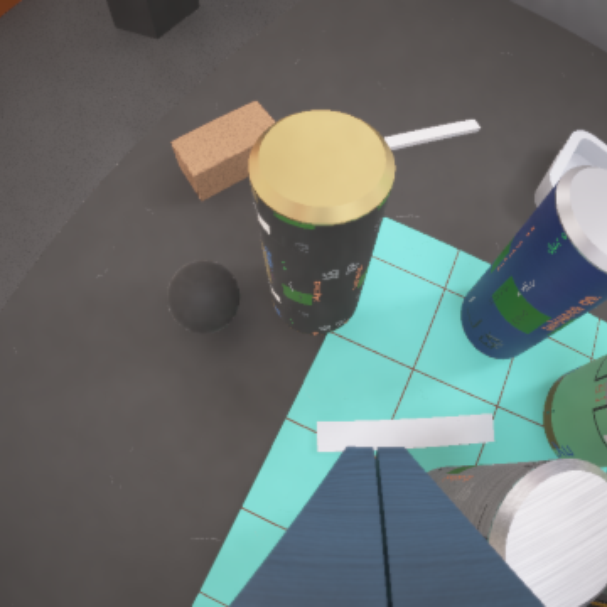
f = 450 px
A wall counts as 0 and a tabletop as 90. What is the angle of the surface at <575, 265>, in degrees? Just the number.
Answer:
0
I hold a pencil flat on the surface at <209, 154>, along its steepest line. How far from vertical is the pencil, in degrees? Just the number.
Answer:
89
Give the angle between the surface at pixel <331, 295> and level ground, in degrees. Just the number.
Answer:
90
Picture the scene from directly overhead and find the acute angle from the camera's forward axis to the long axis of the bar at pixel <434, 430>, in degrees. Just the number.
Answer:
89
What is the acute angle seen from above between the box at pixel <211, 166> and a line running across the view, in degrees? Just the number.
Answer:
33
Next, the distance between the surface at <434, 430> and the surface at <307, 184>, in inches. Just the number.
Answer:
6.5
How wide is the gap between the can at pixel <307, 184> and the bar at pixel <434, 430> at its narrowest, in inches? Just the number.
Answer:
2.0
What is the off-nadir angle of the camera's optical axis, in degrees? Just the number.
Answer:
21
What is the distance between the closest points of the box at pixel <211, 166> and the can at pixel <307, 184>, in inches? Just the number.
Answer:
3.0
